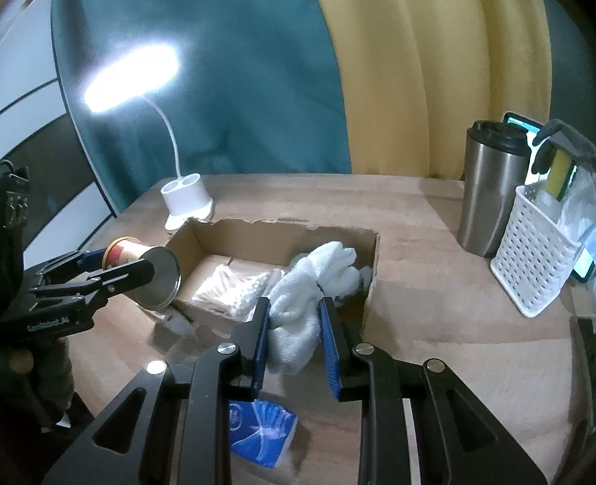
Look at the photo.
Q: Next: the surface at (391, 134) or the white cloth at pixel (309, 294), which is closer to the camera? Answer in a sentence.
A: The white cloth at pixel (309, 294) is nearer.
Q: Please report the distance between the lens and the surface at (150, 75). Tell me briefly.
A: Depth: 0.228 m.
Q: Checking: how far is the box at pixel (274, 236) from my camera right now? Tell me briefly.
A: Around 0.278 m.
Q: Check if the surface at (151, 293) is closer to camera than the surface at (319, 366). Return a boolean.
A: true
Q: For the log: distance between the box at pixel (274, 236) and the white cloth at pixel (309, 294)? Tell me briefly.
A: Looks like 0.163 m.
